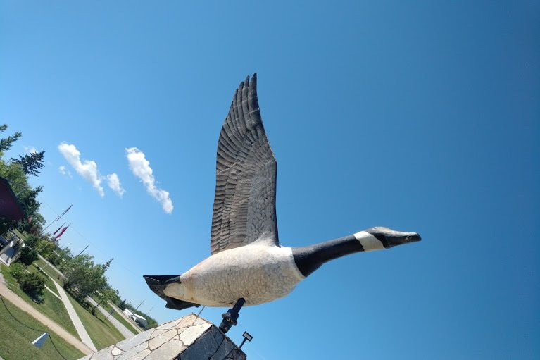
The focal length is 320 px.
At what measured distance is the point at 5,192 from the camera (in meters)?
25.1

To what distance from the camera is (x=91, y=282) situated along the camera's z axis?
36.3 meters

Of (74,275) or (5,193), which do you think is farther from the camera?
(74,275)

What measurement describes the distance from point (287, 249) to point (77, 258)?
43.5 meters

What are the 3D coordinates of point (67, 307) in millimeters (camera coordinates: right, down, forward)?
(-16734, 10554, 26406)

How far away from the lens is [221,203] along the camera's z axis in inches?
259

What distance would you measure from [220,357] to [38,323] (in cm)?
1637

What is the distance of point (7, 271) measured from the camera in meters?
21.3

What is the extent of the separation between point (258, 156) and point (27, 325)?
15.0m

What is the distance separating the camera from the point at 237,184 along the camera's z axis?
6.46 metres

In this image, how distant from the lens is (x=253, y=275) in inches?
202

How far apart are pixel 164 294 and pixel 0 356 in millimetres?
7839

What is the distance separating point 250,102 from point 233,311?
163 inches

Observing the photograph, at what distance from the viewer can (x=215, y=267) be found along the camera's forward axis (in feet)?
18.4

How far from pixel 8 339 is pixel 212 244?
10.6m

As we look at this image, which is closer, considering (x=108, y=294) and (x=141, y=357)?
(x=141, y=357)

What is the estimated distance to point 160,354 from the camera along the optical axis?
4.27 m

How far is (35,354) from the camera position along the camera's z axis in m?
11.9

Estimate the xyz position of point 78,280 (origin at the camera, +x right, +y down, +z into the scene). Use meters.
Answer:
(-21.75, 11.36, 36.22)

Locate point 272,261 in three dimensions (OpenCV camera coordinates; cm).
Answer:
(4, 130, 509)

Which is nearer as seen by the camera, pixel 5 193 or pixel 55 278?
pixel 5 193

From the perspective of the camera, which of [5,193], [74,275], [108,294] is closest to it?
[5,193]

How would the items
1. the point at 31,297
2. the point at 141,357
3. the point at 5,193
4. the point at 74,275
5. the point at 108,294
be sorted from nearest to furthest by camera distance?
the point at 141,357 → the point at 31,297 → the point at 5,193 → the point at 74,275 → the point at 108,294
